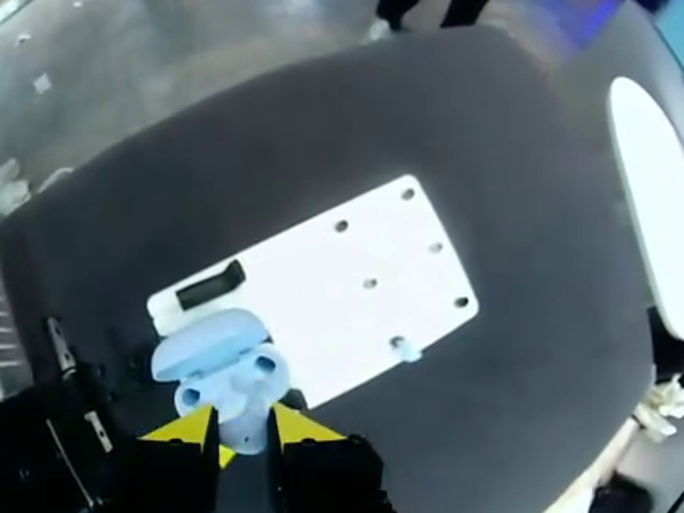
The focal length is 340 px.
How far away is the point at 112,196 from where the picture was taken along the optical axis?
0.296m

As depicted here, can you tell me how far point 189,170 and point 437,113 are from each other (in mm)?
293

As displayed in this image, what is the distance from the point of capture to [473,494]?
1.009ft

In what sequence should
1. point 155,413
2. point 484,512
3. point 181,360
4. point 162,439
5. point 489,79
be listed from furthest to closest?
point 489,79 → point 484,512 → point 155,413 → point 181,360 → point 162,439

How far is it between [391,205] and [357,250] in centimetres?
5.9

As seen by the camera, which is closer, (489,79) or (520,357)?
(520,357)

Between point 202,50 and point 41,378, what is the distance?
4.499 feet

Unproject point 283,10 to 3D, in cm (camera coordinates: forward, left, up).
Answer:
(124.7, 18.3, 112.4)

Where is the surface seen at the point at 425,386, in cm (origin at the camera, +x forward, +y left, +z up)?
(31.8, -8.8, -12.5)

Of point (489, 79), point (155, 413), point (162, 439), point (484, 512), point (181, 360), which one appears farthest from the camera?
point (489, 79)

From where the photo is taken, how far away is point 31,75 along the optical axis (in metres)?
1.013

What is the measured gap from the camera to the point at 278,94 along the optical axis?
0.350 meters

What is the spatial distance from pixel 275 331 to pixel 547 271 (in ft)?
1.084

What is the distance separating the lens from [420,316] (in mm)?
323

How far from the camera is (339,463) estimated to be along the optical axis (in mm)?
89

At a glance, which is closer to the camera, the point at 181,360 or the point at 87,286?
the point at 181,360

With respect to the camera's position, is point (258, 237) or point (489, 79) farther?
point (489, 79)

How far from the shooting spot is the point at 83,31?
110.1 centimetres

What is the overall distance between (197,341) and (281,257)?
20.1cm

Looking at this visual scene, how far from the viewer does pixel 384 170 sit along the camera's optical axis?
352mm

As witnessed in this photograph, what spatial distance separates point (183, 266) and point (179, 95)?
43.77 inches

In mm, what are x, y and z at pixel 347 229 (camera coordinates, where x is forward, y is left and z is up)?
(326, -6, 25)

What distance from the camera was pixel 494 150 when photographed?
0.385 m
